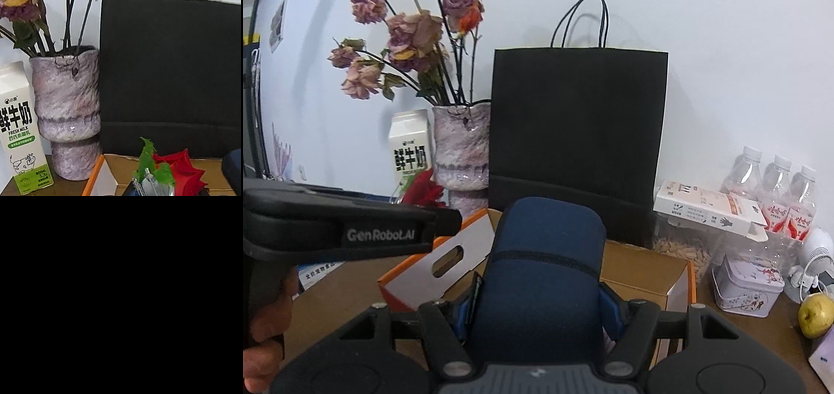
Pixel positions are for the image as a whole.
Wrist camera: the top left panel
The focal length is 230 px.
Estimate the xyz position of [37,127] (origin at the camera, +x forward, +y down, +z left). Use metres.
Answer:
(0.387, 0.046, 0.146)

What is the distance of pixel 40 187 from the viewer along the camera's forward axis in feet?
1.342

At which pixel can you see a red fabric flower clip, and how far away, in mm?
[168,194], 110 mm

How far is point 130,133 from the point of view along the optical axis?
0.383 meters

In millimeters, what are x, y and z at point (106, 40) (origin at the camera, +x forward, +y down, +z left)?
(349, -87, 23)

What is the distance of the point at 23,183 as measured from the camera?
38.8 centimetres

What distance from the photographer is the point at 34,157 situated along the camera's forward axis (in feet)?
1.283

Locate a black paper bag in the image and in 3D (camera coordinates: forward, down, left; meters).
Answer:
[183,72], at (0.340, -0.040, -0.093)

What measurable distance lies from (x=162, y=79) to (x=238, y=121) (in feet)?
0.462

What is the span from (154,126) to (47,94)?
18.2cm

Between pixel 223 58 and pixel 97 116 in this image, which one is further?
pixel 97 116

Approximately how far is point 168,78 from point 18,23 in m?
0.258

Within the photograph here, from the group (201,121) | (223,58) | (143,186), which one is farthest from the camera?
(201,121)

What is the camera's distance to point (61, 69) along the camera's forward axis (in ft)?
1.160

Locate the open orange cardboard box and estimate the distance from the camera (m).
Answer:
[93, 184], 0.324 m

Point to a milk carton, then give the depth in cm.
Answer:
(18,134), 36.8 cm

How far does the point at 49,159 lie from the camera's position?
1.561ft

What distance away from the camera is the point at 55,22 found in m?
0.460

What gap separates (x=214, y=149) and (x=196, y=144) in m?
0.033

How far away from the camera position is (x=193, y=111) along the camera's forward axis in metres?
0.354

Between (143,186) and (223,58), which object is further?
(223,58)
